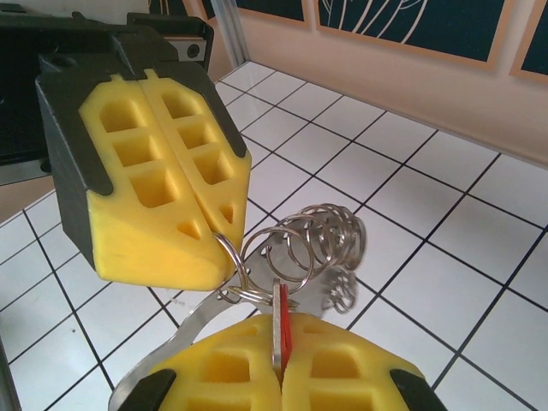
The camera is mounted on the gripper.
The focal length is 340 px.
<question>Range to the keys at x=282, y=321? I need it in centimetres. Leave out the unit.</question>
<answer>7.5</answer>
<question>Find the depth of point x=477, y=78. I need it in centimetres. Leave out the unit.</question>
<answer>48.4</answer>
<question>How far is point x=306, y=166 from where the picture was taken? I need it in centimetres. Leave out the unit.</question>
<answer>56.9</answer>
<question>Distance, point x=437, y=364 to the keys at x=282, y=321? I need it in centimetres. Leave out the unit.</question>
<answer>34.9</answer>
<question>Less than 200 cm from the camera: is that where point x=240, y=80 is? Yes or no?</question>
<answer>yes</answer>
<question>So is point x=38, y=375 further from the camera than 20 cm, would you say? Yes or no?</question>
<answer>yes</answer>
